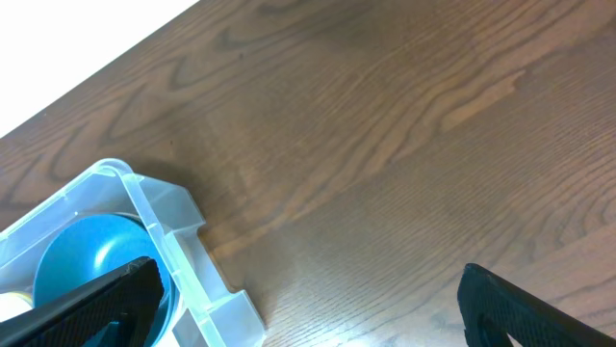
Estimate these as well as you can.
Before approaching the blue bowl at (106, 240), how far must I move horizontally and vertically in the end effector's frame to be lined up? left by 25.3 cm, down by 16.9 cm
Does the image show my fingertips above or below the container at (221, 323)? above
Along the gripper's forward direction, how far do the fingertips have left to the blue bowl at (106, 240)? 24.6 cm
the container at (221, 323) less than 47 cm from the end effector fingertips yep
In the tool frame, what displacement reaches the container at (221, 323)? left by 8.5 cm, down by 19.7 cm, forward by 14.9 cm
